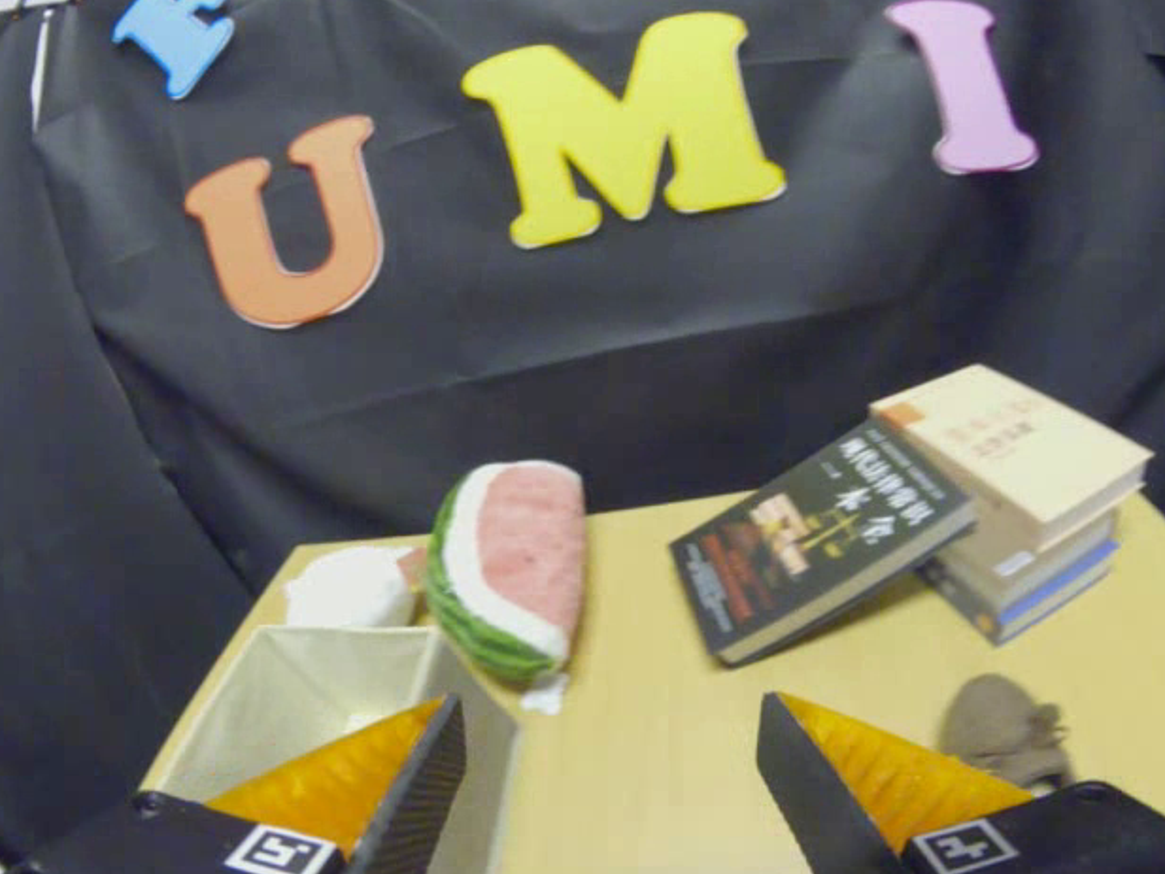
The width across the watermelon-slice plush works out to 15 cm.
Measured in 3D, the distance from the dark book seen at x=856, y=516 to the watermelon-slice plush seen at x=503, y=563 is 32 cm.
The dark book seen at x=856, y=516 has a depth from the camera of 51 cm.
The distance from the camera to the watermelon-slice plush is 53 cm.
